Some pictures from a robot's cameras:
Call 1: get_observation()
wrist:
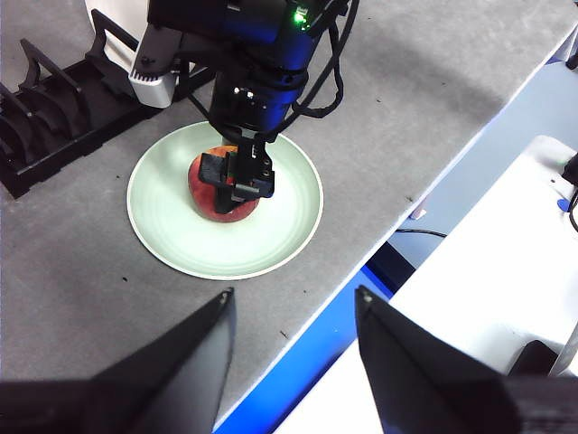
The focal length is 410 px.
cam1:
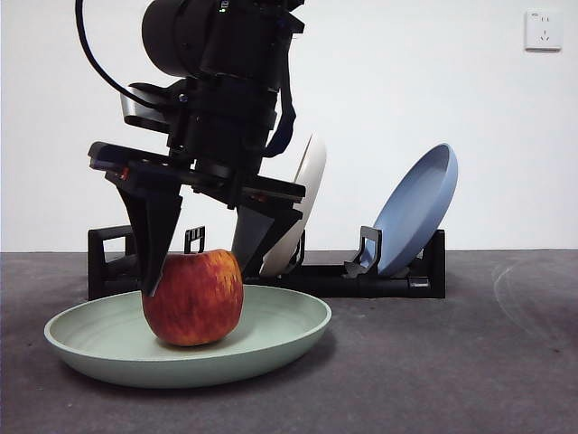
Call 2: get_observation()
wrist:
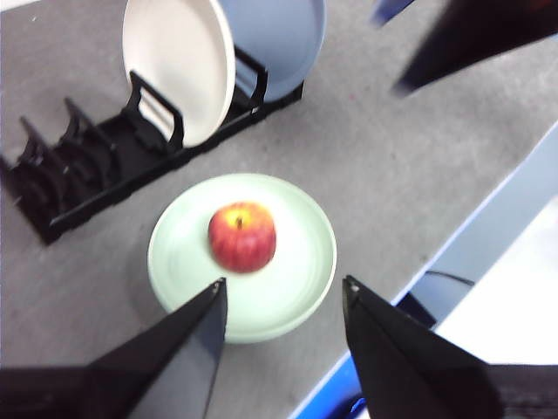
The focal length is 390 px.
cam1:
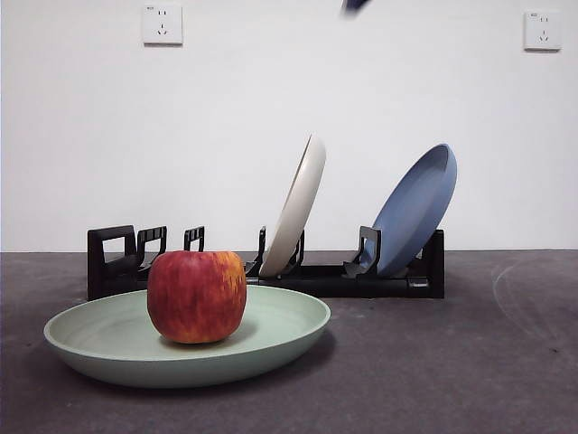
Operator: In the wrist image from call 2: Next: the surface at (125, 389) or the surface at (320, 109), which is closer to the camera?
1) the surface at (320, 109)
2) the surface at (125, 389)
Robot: 2) the surface at (125, 389)
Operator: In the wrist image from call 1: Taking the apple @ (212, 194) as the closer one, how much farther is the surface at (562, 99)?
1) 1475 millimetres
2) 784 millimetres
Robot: 1) 1475 millimetres
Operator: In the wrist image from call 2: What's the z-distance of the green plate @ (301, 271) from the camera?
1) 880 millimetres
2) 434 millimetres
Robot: 2) 434 millimetres
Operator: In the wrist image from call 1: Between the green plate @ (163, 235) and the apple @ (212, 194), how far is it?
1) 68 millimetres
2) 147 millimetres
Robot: 1) 68 millimetres
